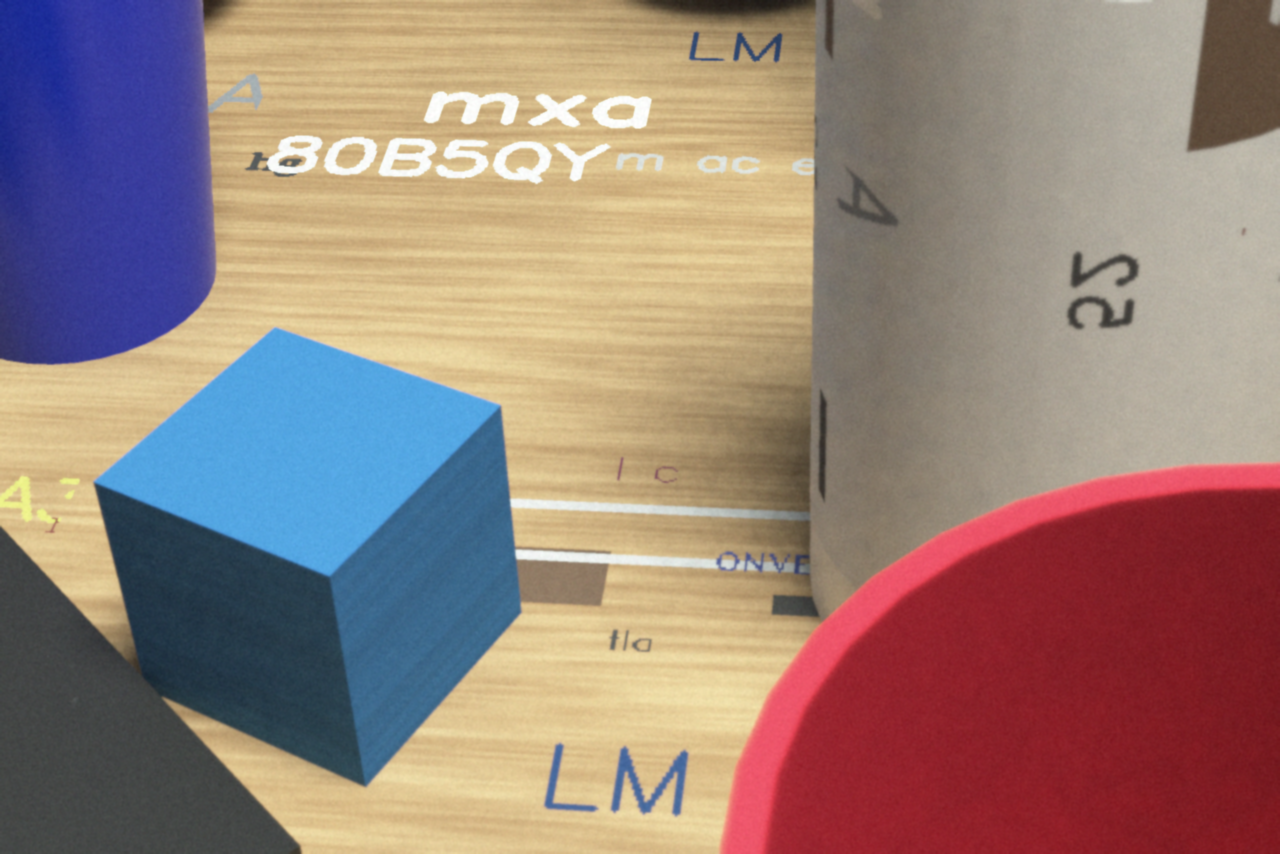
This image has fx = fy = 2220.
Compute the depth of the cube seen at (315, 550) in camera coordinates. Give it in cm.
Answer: 28.3 cm.
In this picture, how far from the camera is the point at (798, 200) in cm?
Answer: 41.4 cm.
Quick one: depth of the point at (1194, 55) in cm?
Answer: 24.0 cm.
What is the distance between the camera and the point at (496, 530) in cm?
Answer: 31.5 cm.
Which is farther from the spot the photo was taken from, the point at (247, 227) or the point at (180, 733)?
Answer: The point at (247, 227).
